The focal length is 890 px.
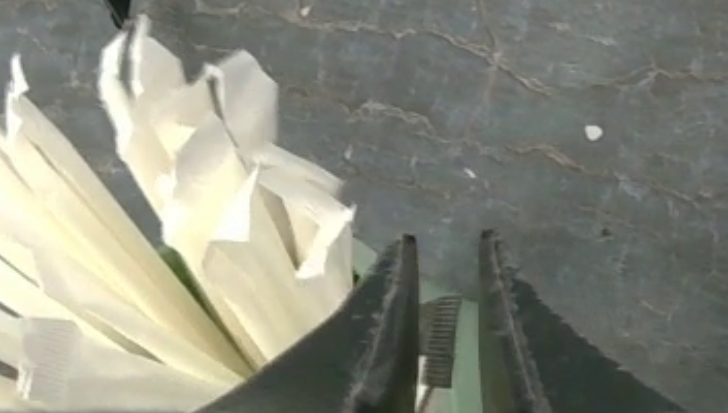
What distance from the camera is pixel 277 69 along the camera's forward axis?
0.438 m

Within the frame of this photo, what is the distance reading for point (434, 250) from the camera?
1.247ft

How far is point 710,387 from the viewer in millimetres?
322

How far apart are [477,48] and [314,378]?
32.2 centimetres

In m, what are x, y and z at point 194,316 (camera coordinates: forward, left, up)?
(0.177, 0.032, -0.021)

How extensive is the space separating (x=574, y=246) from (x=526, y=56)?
0.088 metres

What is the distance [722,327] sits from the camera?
1.065ft

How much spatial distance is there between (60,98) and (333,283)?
372 mm

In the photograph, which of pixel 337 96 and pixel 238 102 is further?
pixel 337 96

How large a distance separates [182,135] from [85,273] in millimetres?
41

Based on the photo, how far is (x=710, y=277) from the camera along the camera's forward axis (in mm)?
331

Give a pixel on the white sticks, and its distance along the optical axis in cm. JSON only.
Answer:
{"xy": [104, 261], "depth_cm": 18.2}

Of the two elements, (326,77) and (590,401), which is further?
(326,77)

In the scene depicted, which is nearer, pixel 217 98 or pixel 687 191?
pixel 217 98

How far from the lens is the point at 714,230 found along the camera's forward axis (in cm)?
33.4

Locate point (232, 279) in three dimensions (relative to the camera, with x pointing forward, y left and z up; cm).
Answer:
(15.8, 2.2, -1.2)

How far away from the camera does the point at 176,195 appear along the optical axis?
159 millimetres

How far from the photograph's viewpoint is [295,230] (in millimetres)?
158
